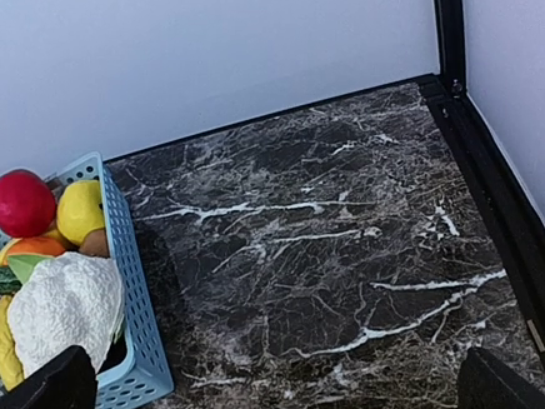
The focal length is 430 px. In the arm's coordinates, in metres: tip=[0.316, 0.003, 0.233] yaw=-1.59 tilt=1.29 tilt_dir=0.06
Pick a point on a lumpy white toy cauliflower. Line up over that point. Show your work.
Lumpy white toy cauliflower: at (69, 310)
Going straight down, the gripper lands: below the image
Error right in the image ≈ -0.178 m
Error up in the image ≈ 0.090 m
Image right, in the arm's axes = (cos(yaw), sin(yaw)) = (cos(-1.59), sin(-1.59)) = (-0.019, -1.000)
Image up, in the arm's axes = (-sin(yaw), cos(yaw)) = (1.000, -0.019)
Move = error right · image right + error up · image up = -0.178 · (-0.019, -1.000) + 0.090 · (1.000, -0.019) = (0.093, 0.176) m
New position = tip + move = (0.316, 0.003) + (0.093, 0.176) = (0.409, 0.179) m
Length of the move = √(0.093² + 0.176²) = 0.199 m
Lined up before the move (within 0.02 m)? 0.199 ≥ 0.02, so no
